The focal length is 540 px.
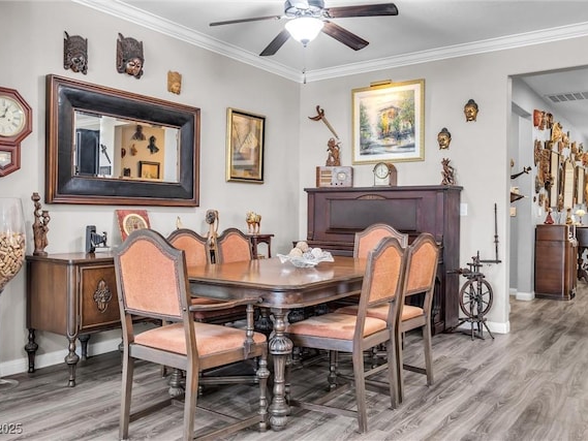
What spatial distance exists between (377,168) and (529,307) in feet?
8.80

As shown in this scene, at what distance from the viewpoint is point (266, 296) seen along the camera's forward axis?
2621mm

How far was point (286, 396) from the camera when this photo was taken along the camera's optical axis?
302cm

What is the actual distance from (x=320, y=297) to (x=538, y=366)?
2.12 metres

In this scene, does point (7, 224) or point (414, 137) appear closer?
point (7, 224)

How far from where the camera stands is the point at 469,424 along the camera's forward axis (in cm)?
279

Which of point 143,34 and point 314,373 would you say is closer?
point 314,373

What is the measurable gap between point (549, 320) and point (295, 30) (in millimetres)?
4148

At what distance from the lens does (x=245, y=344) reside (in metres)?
2.56

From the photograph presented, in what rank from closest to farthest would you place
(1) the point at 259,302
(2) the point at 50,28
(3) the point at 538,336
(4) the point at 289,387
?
(1) the point at 259,302 < (4) the point at 289,387 < (2) the point at 50,28 < (3) the point at 538,336

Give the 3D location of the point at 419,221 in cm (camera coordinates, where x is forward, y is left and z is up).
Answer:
(510, -118, -1)

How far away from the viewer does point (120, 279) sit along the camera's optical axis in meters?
2.58

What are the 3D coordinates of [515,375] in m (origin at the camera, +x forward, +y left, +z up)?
(3.70, -1.51, -1.06)

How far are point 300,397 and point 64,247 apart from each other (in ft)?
6.56

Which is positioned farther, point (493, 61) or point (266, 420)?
point (493, 61)

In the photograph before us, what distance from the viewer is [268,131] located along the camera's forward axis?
229 inches

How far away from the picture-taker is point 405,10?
4.27 m

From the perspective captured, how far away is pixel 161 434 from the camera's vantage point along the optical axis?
8.63ft

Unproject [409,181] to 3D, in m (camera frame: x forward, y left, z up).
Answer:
(5.58, -1.19, 0.41)

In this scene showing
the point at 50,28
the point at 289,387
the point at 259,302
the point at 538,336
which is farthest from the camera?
the point at 538,336

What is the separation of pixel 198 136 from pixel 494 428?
11.1ft

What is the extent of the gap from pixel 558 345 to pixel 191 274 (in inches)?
130

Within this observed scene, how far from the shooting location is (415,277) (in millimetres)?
3271
